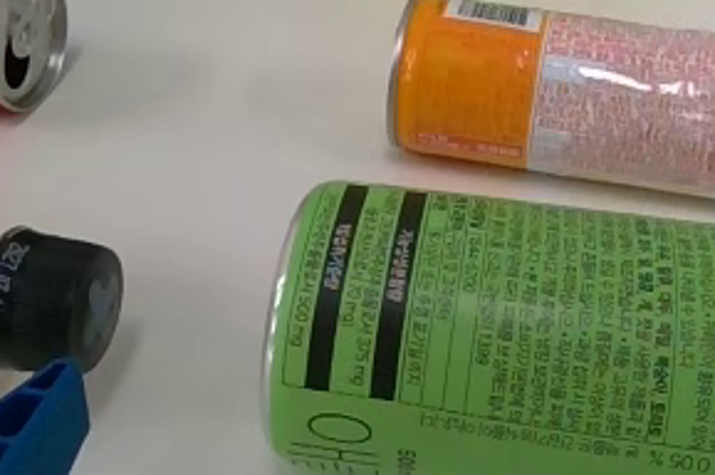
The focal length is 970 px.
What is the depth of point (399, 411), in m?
0.19
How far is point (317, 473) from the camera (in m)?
0.23
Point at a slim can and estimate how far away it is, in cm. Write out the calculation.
Location: (701, 112)
Endpoints: (596, 178), (620, 21)
Apparent size = sqrt((620 - 596)^2 + (178 - 21)^2) = 159 px
True size ≈ 5.0 cm
Distance from the camera = focal length * true size / apparent size = 970 * 5.0 / 159 = 30.5 cm
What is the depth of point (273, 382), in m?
0.19
